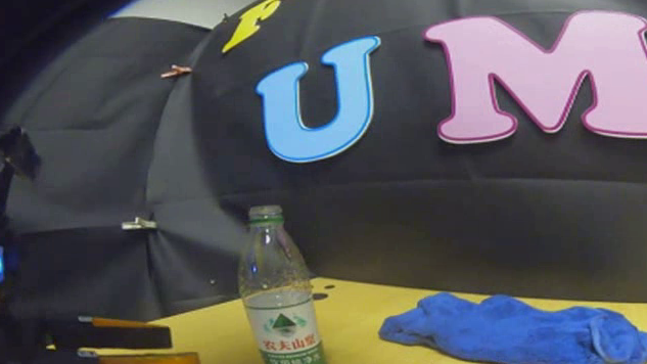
The estimated depth of the spot at pixel (391, 174) from the camera is 56.8 centimeters.
Seen from the camera, the spot at pixel (451, 100) lies at a depth of 46.6 centimeters.
The spot at pixel (284, 87) lies at roughly 71.6 centimeters from the camera.
Weighing the spot at pixel (272, 316) against the spot at pixel (413, 116) for camera distance, the nearer is the spot at pixel (272, 316).
Relative to the camera, the spot at pixel (223, 194) sits at a depth of 86.1 centimeters.
As far as I can tell, the spot at pixel (460, 287) is 51.7 centimeters from the camera.
